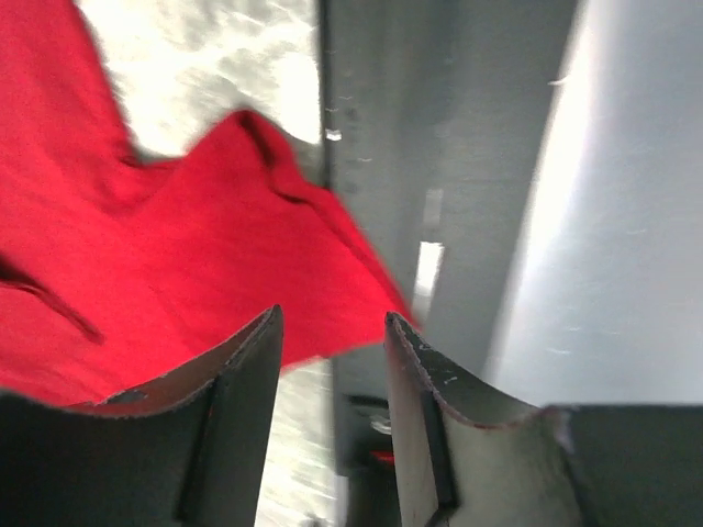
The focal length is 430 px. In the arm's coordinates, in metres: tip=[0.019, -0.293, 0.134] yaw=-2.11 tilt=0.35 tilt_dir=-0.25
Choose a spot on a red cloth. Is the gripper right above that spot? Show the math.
Red cloth: pixel (137, 264)
Spot straight below the gripper: (363, 189)
Gap right in the image: about -0.161 m
Gap up in the image: about -0.066 m
Image right, in the arm's axes = (cos(yaw), sin(yaw)) = (cos(-2.11), sin(-2.11)) = (-0.513, -0.858)
Image up, in the arm's axes = (-sin(yaw), cos(yaw)) = (0.858, -0.513)
Move = gap right * image right + gap up * image up = -0.161 * (-0.513, -0.858) + (-0.066) * (0.858, -0.513) = (0.026, 0.172) m
New position = tip + move = (0.019, -0.293) + (0.026, 0.172) = (0.045, -0.121) m
Length of the move = sqrt(0.026^2 + 0.172^2) = 0.174 m
Lined up (within 0.02 m)? 0.174 >= 0.02, so no
